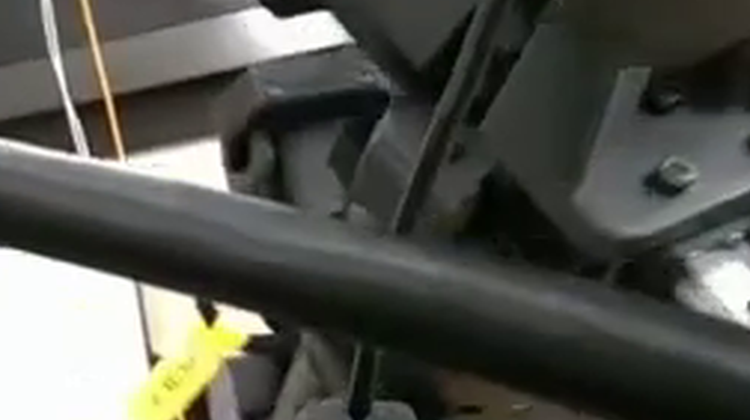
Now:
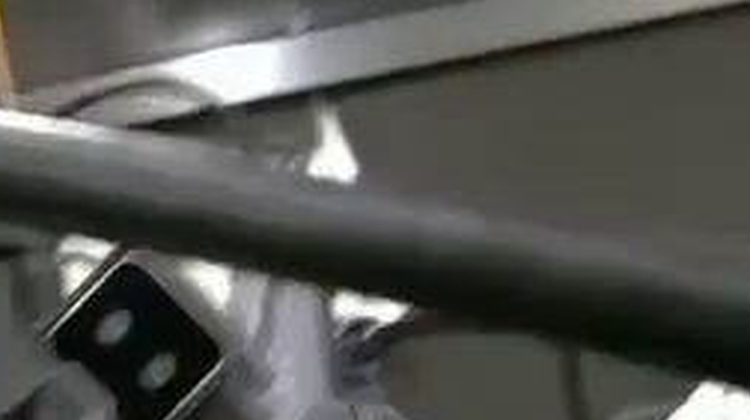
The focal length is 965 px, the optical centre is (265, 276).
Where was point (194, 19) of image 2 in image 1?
out of view
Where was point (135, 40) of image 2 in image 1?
out of view
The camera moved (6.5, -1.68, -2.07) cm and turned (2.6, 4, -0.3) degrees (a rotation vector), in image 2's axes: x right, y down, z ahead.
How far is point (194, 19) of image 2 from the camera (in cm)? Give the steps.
Match in image 1: out of view, so can't triangulate
Depth ≈ 331.2 cm
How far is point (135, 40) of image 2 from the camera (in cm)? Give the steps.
Match in image 1: out of view, so can't triangulate
Depth ≈ 332.1 cm
